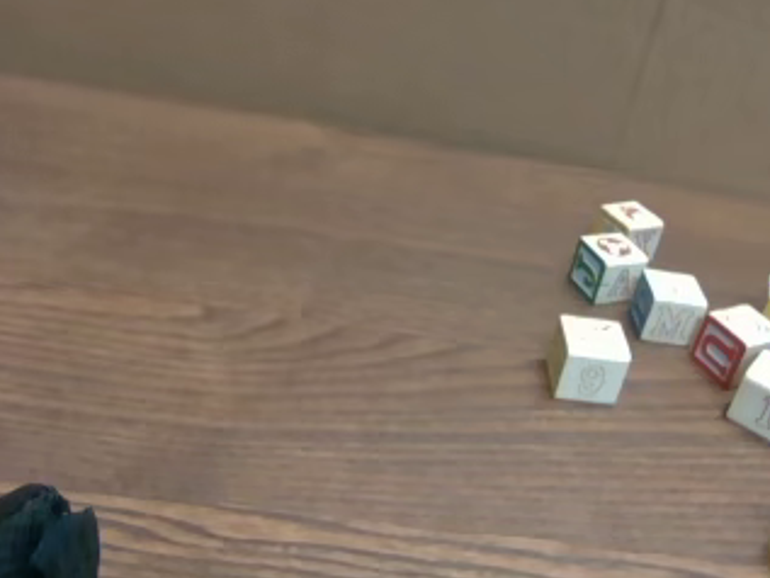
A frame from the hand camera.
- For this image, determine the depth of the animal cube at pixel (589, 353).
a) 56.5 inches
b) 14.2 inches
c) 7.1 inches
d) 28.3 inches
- b) 14.2 inches
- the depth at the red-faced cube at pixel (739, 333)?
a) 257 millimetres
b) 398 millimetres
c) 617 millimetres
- b) 398 millimetres
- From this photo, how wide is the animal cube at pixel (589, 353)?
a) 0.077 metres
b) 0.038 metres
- b) 0.038 metres
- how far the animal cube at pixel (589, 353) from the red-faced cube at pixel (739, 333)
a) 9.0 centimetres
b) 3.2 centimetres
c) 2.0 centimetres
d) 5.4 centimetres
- a) 9.0 centimetres
